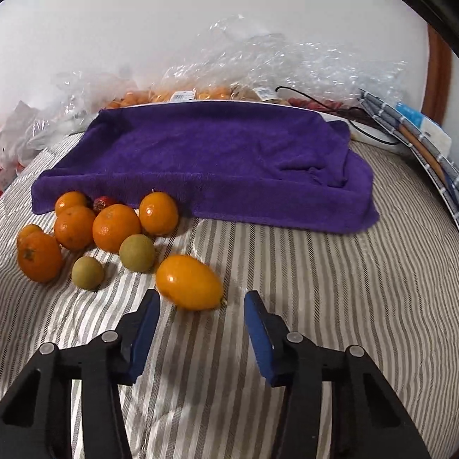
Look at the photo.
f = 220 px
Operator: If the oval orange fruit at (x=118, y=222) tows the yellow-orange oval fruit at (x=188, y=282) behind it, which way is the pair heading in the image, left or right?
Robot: left
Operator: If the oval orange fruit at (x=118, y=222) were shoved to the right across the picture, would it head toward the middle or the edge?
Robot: the middle
